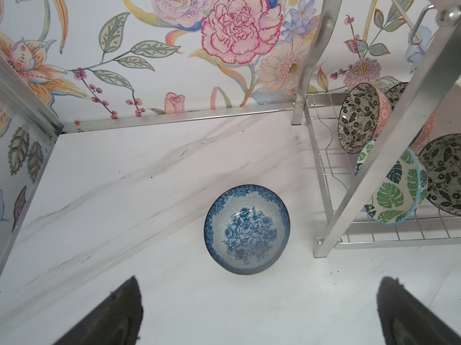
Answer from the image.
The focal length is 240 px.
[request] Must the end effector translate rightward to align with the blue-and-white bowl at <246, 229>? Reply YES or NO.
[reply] NO
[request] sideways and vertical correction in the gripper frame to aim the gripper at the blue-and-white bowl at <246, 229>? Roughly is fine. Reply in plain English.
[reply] In the gripper's own frame, pointing the fingers straight at the blue-and-white bowl at <246, 229> calls for a shift of 2 centimeters left and 17 centimeters down.
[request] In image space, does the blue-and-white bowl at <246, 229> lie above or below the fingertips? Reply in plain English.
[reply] In the shot, the blue-and-white bowl at <246, 229> is above the fingertips.
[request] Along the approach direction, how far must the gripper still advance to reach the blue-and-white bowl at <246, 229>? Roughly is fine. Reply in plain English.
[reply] Only counting the approach direction, the blue-and-white bowl at <246, 229> is forward of the fingertip plane by 22 centimeters.
